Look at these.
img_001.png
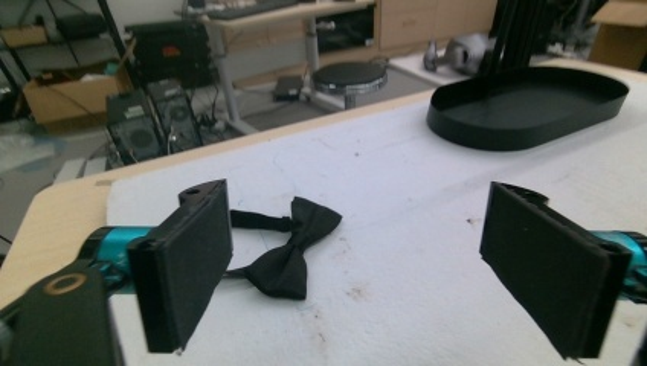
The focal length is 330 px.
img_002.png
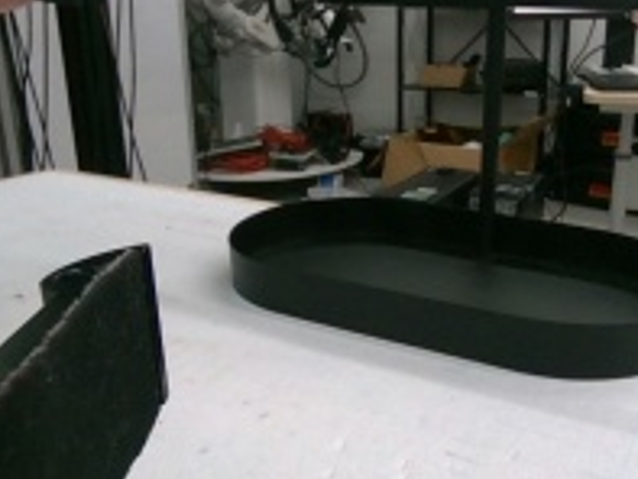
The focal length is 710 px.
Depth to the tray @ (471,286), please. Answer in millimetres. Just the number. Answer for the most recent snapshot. 446
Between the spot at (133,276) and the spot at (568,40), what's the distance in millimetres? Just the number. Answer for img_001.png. 4019
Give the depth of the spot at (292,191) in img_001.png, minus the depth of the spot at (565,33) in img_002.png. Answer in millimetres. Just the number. -2666
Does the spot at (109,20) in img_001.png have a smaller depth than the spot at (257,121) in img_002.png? Yes.
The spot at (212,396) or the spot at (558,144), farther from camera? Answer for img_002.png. spot at (558,144)
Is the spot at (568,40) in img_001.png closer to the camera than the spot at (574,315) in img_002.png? No.
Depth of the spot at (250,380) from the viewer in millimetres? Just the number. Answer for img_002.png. 345
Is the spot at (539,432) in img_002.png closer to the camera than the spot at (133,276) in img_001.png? No.
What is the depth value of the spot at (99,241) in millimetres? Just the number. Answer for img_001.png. 77
